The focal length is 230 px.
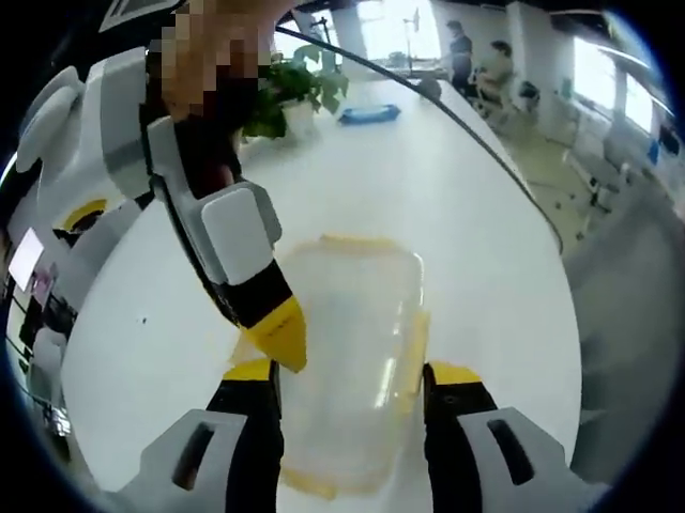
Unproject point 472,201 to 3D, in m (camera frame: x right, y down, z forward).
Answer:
(0.181, -0.081, 0.293)

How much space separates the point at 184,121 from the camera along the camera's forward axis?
5.2cm

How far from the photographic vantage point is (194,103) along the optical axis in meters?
0.053

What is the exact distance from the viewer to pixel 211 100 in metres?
0.060

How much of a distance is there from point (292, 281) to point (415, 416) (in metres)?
0.193

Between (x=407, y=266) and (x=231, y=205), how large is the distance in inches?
8.12

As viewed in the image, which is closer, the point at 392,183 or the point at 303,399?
the point at 303,399

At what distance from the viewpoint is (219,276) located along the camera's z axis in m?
0.073

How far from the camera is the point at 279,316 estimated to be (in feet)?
0.306

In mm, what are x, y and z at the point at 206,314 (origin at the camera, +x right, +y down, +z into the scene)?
(-188, 76, 249)

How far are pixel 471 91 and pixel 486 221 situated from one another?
2.891m

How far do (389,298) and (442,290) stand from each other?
0.056 meters

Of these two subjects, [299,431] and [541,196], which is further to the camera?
[541,196]

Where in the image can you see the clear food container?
[353,353]

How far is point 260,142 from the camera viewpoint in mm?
678

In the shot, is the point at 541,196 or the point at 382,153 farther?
the point at 541,196

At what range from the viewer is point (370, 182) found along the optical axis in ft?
1.193

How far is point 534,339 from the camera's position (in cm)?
15.7
